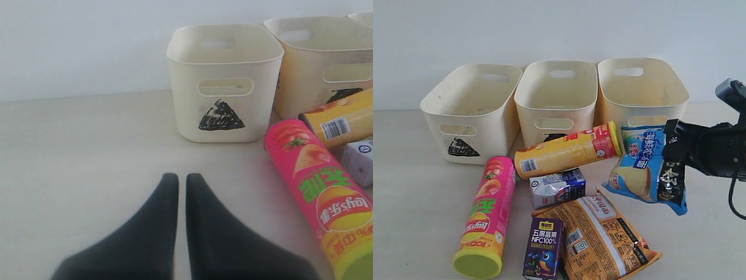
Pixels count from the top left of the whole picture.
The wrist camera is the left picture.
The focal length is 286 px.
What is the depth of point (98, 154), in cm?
47.2
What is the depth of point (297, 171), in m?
0.34
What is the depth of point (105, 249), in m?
0.06
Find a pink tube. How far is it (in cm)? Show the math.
Position in the image: (317, 187)
Edge pixels: (303, 213), (356, 184)
Span in the image = √((356 - 303)² + (213 - 184)²) = 60 px
True span ≈ 6.0 cm
Distance = focal length × true span / span in the image = 286 × 6.0 / 60 = 28.6 cm
